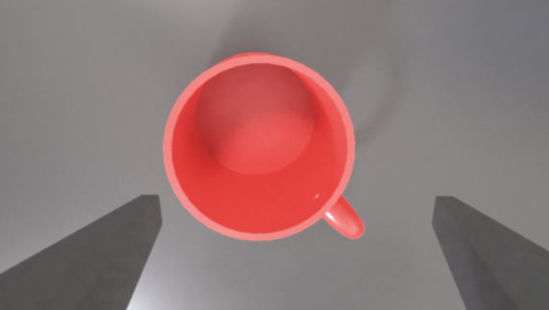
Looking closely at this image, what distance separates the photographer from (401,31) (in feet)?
0.888

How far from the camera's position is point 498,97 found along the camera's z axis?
285 millimetres

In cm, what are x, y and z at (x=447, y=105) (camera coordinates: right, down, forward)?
(11.4, -3.3, 28.4)

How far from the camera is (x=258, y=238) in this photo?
0.636ft

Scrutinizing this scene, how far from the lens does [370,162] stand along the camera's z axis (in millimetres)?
289

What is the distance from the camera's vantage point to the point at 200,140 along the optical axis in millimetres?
274

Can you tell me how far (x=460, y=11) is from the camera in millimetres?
270

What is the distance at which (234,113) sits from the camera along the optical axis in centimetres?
27.2

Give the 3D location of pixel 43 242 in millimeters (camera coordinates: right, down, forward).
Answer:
(-144, 55, 288)

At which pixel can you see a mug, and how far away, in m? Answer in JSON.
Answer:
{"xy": [262, 150], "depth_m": 0.279}

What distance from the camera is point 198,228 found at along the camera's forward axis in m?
0.292

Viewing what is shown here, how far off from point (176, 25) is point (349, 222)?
15.3 centimetres
